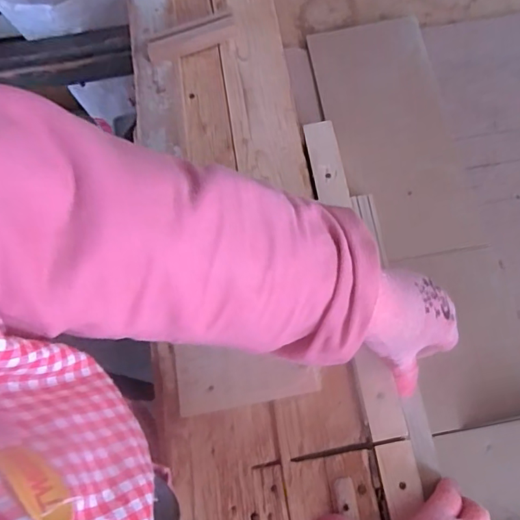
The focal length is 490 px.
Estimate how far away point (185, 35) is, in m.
0.56
